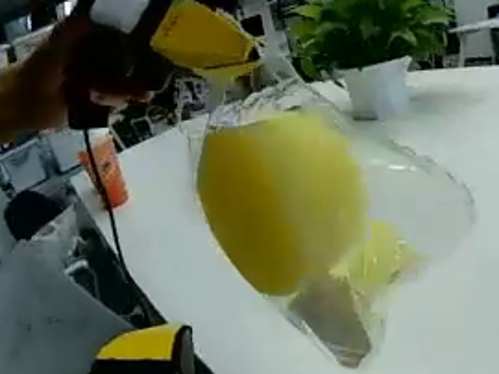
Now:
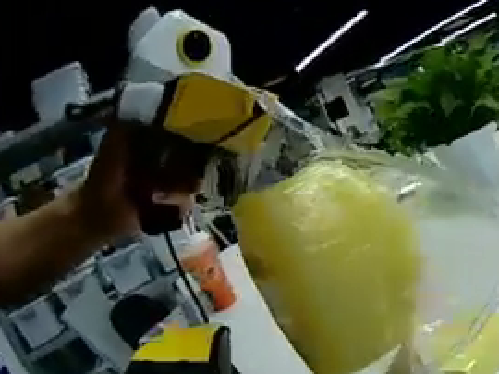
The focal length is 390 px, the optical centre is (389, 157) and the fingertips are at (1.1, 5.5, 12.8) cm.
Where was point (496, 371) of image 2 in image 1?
[386, 285]
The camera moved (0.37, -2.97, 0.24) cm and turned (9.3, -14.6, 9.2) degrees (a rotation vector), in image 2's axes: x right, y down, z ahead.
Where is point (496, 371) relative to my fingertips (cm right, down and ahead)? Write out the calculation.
Same point in image 1: (386, 285)
Lens distortion: too large to triangulate
Depth by eye ≈ 29.6 cm
Right of the camera ≈ 9.3 cm
Down from the camera ≈ 18.7 cm
Offset = (right, down, depth) − fingertips = (9.3, 18.7, 29.6) − (1.1, 5.5, 12.8) = (8.2, 13.2, 16.8) cm
Between the fingers? no
